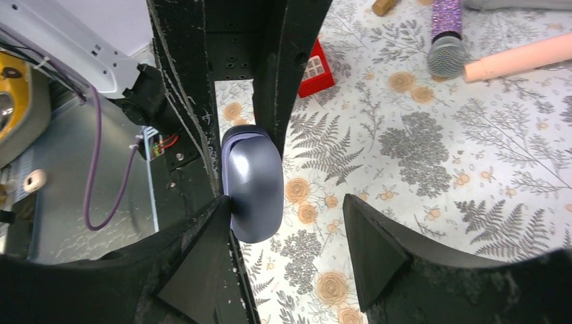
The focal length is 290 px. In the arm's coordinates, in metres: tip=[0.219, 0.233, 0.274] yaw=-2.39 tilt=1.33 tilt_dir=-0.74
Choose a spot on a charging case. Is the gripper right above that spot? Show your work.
Charging case: pixel (253, 177)
Spot straight below the gripper: (358, 263)
Offset right in the image ≈ -0.009 m
Offset up in the image ≈ 0.006 m
Image right, in the arm's axes = (cos(yaw), sin(yaw)) = (cos(-2.39), sin(-2.39)) = (-0.731, -0.683)
Image up, in the arm's axes = (-sin(yaw), cos(yaw)) = (0.683, -0.731)
Move = offset right × image right + offset up × image up = -0.009 × (-0.731, -0.683) + 0.006 × (0.683, -0.731) = (0.011, 0.002) m
Target = tip + move = (0.219, 0.233) + (0.011, 0.002) = (0.230, 0.235) m
Length of the move = √(0.011² + 0.002²) = 0.011 m
Lined up (within 0.02 m)? 0.011 < 0.02, so yes
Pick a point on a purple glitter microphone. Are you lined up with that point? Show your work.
Purple glitter microphone: pixel (446, 57)
Spot straight below the gripper: (358, 263)
Offset right in the image ≈ 0.155 m
Offset up in the image ≈ 0.260 m
Image right, in the arm's axes = (cos(yaw), sin(yaw)) = (cos(-2.39), sin(-2.39)) = (-0.731, -0.683)
Image up, in the arm's axes = (-sin(yaw), cos(yaw)) = (0.683, -0.731)
Move = offset right × image right + offset up × image up = 0.155 × (-0.731, -0.683) + 0.260 × (0.683, -0.731) = (0.064, -0.296) m
Target = tip + move = (0.219, 0.233) + (0.064, -0.296) = (0.283, -0.063) m
Length of the move = √(0.064² + (-0.296)²) = 0.303 m
Lined up (within 0.02 m)? 0.303 ≥ 0.02, so no
